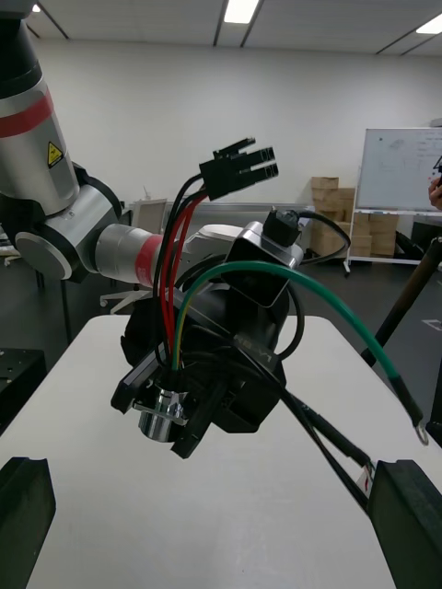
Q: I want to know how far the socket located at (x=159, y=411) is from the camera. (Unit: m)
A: I'd estimate 0.20 m.
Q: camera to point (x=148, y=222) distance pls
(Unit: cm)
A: 307 cm, roughly.
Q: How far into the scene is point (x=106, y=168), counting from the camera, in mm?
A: Its depth is about 4698 mm.
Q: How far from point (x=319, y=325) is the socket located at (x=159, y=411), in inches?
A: It's about 37 in.
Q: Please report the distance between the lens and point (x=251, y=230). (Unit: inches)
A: That's 9 in.
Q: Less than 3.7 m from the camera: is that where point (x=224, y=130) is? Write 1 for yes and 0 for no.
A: 0
